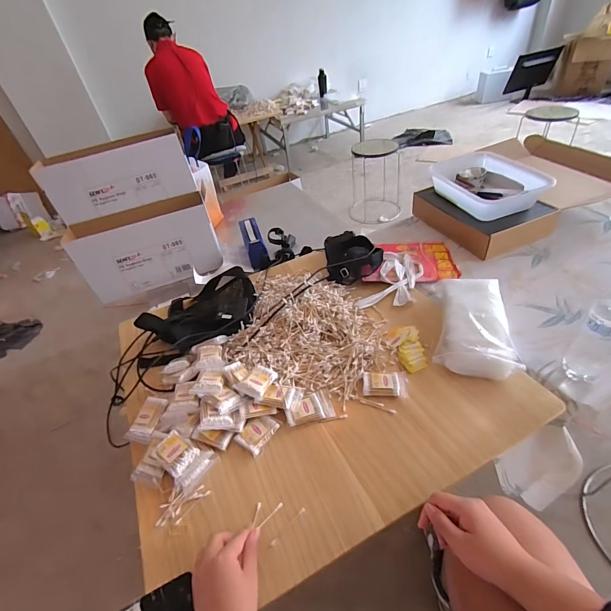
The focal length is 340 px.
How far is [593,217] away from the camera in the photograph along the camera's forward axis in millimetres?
998

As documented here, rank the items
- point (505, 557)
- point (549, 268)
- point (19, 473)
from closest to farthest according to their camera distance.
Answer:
point (505, 557) → point (549, 268) → point (19, 473)

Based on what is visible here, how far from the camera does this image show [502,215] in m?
0.976

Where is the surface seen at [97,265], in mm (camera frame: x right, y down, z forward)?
(-659, -125, 1091)

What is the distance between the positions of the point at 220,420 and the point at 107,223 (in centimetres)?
86.9

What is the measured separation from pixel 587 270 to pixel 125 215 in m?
1.371

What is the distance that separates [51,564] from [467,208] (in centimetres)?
169.3

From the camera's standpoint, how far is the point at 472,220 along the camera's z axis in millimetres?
1029

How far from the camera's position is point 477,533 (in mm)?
427

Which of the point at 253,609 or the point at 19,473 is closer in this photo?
the point at 253,609

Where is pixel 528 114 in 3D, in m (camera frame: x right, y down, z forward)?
(1.247, -1.063, 1.931)

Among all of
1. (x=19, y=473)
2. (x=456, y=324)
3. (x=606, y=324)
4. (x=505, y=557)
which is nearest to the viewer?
(x=505, y=557)

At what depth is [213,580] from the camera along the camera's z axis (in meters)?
0.438

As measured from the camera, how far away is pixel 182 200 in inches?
45.73

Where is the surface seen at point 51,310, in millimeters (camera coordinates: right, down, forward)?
(-1628, 32, 2208)

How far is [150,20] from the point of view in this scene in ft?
6.019

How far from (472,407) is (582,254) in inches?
23.01

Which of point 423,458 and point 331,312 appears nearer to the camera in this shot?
point 423,458

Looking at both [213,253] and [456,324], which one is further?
[213,253]

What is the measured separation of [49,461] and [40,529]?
0.233 metres

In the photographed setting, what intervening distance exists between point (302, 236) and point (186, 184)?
45.2 centimetres

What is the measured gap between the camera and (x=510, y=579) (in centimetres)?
39.1

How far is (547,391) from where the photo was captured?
669 millimetres
